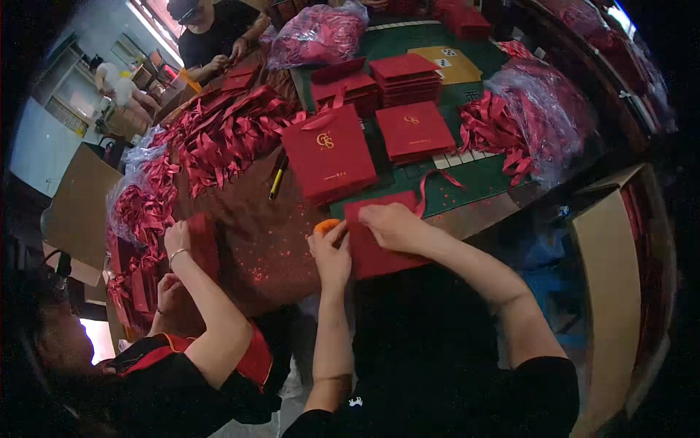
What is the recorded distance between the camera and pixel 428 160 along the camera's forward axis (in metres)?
0.432

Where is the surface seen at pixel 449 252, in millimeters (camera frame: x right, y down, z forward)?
(152, 50, 313)

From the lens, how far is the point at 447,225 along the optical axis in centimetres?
38.8

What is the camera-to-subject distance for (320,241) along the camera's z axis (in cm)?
38.3

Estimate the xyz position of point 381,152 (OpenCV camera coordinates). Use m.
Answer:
(0.066, -0.138, 0.443)

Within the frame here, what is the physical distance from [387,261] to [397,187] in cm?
14.9

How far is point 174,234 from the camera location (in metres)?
0.383

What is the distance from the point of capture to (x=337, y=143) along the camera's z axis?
0.391m

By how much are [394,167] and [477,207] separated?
0.185 m

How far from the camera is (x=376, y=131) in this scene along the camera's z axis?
0.455 meters

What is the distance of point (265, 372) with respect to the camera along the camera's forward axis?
17.61 inches

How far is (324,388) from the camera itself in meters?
0.299

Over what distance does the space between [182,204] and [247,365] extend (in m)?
0.523

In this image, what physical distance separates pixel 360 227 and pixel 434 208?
0.145 m

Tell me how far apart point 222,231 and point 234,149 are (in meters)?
0.216

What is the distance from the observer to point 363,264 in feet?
1.241

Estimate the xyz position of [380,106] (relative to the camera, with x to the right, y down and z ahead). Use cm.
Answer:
(7.1, -26.2, 46.8)
